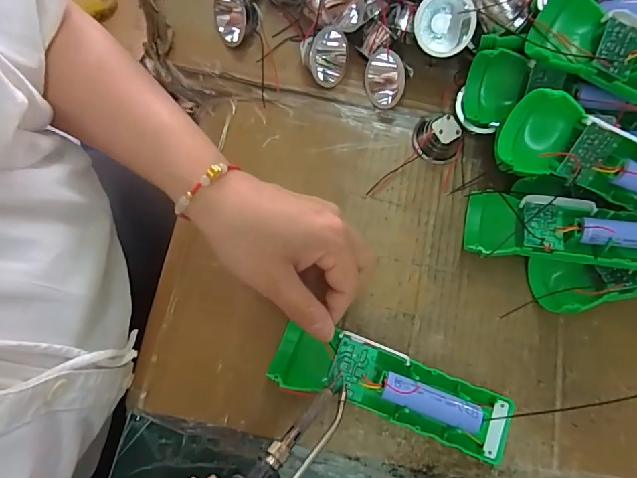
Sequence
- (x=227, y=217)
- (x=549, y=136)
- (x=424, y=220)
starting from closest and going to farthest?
1. (x=227, y=217)
2. (x=549, y=136)
3. (x=424, y=220)

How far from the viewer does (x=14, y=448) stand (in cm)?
19.0

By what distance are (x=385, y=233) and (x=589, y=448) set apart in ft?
0.66

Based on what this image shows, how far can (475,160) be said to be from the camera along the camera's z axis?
1.111 feet

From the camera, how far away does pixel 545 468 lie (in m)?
0.27

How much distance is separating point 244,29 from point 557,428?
379 millimetres

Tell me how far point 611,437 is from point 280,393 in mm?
228

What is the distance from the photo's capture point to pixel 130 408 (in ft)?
0.96

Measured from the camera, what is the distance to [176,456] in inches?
11.26

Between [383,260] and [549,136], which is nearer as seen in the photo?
[549,136]

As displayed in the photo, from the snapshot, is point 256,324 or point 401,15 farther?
point 401,15

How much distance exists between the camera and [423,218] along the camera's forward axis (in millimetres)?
325

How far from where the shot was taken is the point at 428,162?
0.34 metres

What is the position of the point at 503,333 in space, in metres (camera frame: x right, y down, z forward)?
(0.136, 0.069, 0.295)

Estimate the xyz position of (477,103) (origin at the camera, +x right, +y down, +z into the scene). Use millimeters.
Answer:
(124, -106, 315)

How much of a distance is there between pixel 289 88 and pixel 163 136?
145 mm

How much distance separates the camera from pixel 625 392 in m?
0.28

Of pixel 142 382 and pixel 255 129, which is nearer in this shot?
pixel 142 382

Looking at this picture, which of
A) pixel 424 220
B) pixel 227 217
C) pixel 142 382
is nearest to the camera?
pixel 227 217

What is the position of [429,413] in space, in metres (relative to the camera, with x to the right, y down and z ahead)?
(0.071, 0.110, 0.257)

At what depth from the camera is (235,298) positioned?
30.2 cm

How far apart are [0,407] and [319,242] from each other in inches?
6.30

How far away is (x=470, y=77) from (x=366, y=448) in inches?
10.99
